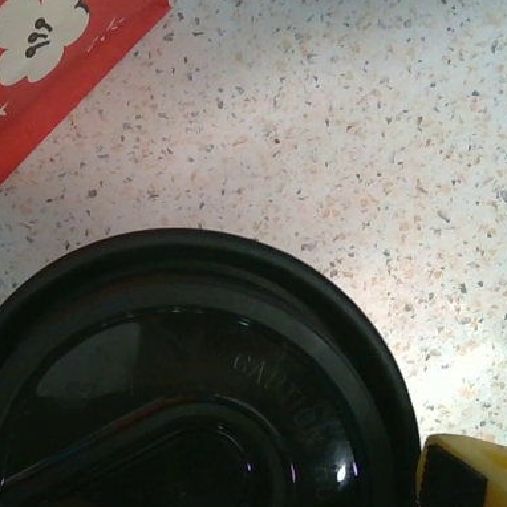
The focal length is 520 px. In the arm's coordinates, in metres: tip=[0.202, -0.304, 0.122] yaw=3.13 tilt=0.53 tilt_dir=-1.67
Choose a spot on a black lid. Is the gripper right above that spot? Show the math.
Black lid: at (186, 405)
Where the gripper would land: (192, 459)
Offset right in the image ≈ -0.001 m
Offset up in the image ≈ 0.011 m
Image right, in the arm's axes = (cos(yaw), sin(yaw)) = (cos(3.13), sin(3.13)) = (-1.000, 0.012)
Image up, in the arm's axes = (-sin(yaw), cos(yaw)) = (-0.012, -1.000)
Move = offset right × image right + offset up × image up = -0.001 × (-1.000, 0.012) + 0.011 × (-0.012, -1.000) = (0.001, -0.011) m
Goal = tip + move = (0.202, -0.304) + (0.001, -0.011) = (0.203, -0.315) m
Length of the move = √(0.001² + (-0.011)²) = 0.011 m
Lined up (within 0.02 m)? 0.011 < 0.02, so yes
